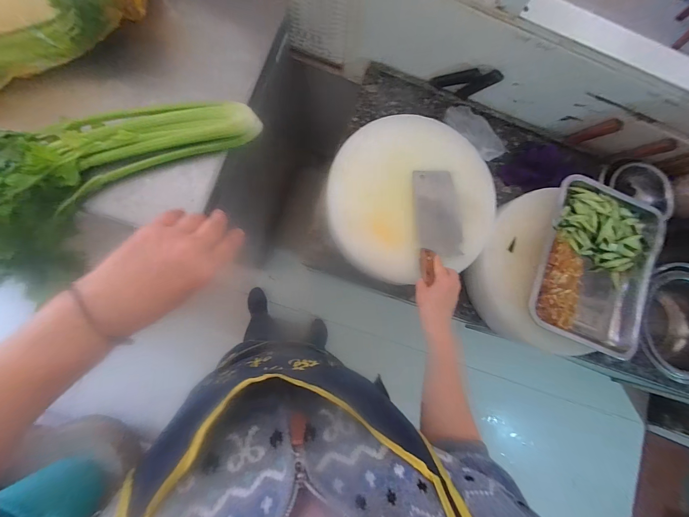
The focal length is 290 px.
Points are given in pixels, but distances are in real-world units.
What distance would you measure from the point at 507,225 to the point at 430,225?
0.570 ft

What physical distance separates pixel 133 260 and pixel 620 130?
0.987 m

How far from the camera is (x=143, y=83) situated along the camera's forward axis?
0.619 metres

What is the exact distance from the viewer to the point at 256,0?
2.162ft

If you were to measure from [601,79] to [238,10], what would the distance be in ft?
2.707

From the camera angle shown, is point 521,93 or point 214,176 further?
point 521,93

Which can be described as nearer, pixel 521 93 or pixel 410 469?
pixel 410 469

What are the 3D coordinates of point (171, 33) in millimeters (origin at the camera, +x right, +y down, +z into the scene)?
(-375, -488, 632)

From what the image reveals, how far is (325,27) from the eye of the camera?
2.274ft

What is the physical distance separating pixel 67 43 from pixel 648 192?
1.328 meters

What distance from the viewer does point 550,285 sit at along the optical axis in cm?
60.4

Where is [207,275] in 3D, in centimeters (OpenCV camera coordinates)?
(-13.3, 1.7, 28.2)

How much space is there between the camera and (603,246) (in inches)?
24.95

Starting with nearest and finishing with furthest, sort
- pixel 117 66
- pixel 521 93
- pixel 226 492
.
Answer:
pixel 226 492, pixel 117 66, pixel 521 93

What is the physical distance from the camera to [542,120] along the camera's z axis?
75.6 cm

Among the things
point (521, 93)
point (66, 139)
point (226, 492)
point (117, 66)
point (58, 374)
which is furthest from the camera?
point (521, 93)

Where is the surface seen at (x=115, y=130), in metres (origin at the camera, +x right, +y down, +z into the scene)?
(-0.420, -0.234, 0.534)

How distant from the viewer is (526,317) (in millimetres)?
602

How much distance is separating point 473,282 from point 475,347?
5.139 feet

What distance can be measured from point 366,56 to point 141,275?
75.1 cm

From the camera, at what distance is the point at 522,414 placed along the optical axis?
188.0cm

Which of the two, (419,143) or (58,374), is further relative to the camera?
(419,143)

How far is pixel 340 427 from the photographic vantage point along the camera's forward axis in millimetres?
247
